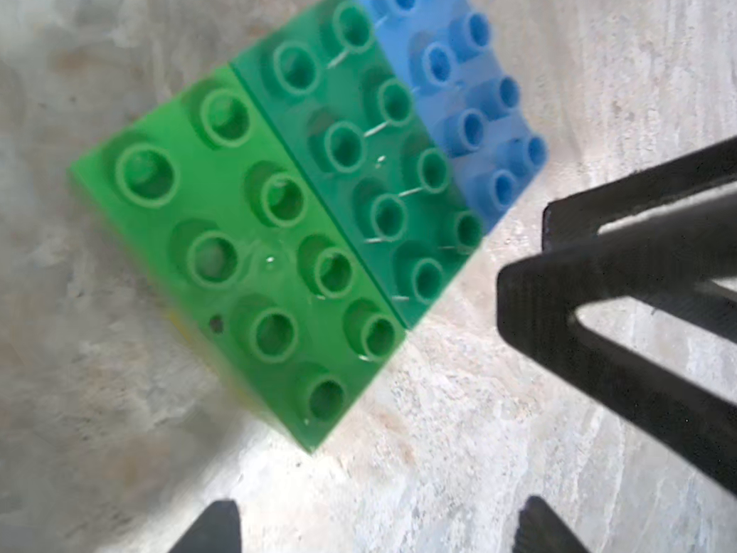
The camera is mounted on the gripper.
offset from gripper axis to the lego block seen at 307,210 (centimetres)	1.6 left, 4.7 up
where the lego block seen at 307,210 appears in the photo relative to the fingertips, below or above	above
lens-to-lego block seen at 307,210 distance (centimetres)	10.4
